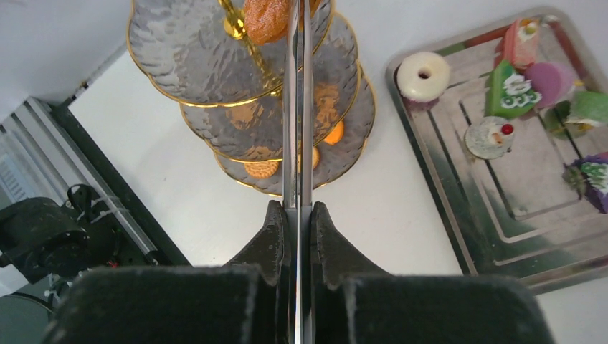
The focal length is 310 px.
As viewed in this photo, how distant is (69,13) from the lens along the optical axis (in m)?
0.50

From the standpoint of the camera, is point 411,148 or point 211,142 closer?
point 211,142

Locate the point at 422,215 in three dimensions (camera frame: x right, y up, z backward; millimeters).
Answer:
(152, -57, -405)

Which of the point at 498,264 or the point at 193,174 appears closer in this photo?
the point at 498,264

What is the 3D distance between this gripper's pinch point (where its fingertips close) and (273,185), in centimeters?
27.8

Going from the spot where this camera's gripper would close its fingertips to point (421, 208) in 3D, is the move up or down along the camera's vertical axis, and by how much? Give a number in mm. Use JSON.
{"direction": "down", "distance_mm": 32}

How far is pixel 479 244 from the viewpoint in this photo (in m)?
0.39

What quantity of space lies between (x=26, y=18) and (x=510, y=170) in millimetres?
734

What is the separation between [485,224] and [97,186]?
22.45 inches

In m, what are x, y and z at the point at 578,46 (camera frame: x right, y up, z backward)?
(0.367, 0.170, -0.412)

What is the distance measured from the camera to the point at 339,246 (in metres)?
0.09

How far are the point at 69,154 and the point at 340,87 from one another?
18.86 inches

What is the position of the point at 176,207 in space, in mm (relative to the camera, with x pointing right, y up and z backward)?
(-194, -53, -460)

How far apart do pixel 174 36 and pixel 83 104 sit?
40.1 centimetres

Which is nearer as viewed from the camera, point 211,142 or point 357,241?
point 211,142

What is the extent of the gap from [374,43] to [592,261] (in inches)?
15.62

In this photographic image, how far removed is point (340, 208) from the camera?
424 millimetres

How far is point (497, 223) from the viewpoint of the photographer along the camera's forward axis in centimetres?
38.9

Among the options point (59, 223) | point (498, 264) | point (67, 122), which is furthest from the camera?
point (67, 122)

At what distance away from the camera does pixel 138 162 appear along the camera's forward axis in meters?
0.48

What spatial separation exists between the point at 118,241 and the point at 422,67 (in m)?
0.50

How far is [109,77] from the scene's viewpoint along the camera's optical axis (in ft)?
1.73

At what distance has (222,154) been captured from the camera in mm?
307

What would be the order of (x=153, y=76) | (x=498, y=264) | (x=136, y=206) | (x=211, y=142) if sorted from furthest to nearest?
(x=136, y=206) > (x=498, y=264) > (x=211, y=142) > (x=153, y=76)

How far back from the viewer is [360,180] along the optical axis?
1.401 ft

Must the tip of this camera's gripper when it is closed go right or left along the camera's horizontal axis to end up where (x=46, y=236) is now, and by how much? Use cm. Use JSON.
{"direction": "left", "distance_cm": 28.1}

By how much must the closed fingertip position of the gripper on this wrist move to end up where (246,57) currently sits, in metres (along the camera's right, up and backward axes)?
(-0.043, 0.102, -0.080)
